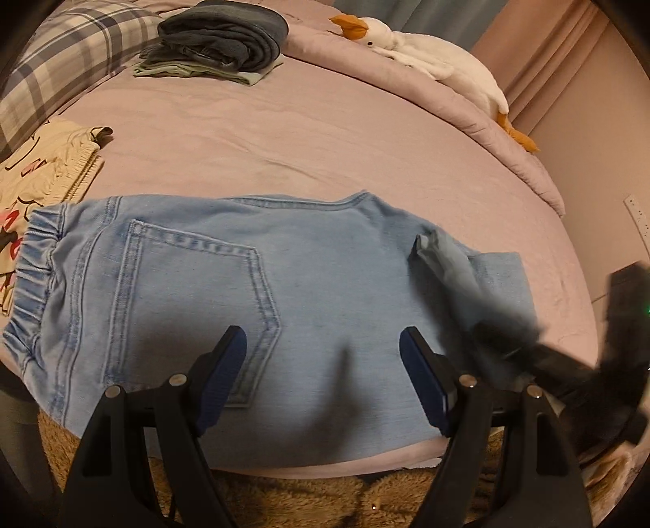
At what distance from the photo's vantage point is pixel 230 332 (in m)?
0.10

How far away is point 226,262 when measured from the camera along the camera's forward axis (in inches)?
5.75

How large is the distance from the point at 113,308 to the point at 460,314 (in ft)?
0.81

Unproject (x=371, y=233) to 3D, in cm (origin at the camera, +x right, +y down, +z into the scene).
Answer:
(4.0, -2.9, 22.0)

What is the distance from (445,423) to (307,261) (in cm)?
13.8

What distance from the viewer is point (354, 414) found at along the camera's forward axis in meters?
0.14

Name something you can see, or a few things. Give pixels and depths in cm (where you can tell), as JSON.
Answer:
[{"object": "pink bed", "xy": [284, 134], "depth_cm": 26.1}, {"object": "pants", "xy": [251, 292], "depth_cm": 14.8}, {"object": "printed cream garment", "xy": [36, 162]}, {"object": "plush goose", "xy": [426, 52]}]

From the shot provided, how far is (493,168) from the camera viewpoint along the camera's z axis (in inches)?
20.41

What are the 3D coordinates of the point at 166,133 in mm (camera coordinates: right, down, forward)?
(-174, -144, 203)

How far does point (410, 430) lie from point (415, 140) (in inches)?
16.98

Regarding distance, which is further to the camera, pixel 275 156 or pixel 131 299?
pixel 275 156

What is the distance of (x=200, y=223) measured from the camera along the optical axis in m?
0.14

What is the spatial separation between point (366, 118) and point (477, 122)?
1.435 feet

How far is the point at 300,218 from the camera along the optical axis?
0.19 metres

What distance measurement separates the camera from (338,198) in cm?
23.7

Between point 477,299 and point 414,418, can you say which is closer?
point 414,418

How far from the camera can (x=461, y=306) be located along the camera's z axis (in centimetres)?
18.2

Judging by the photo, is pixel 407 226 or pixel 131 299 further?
pixel 407 226
